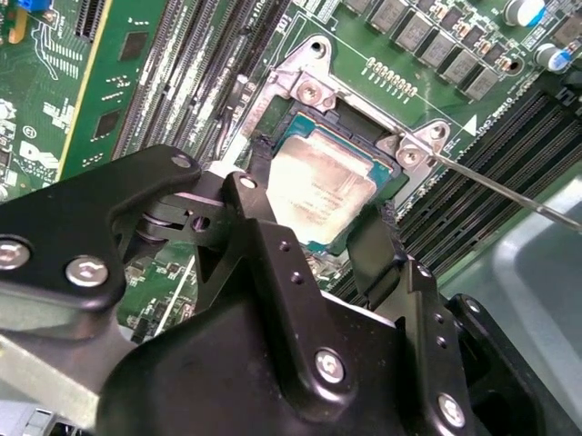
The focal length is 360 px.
(1) Am I right that pixel (285, 381) is closer to the camera than the socket at pixel (344, 122), or not?
Solution: Yes.
(2) Compare the depth of pixel (383, 161) and pixel (259, 281); which is closer to the camera?
Solution: pixel (259, 281)
(3) How far does the socket at pixel (344, 122) sit from pixel (383, 161)?
Solution: That's roughly 0.022 m.
(4) I want to know how far pixel (361, 74) is from the camera.
Solution: Roughly 0.128 m from the viewpoint.
(5) What's the depth to pixel (369, 144)?
Solution: Pixel (369, 144) sits about 0.141 m away.
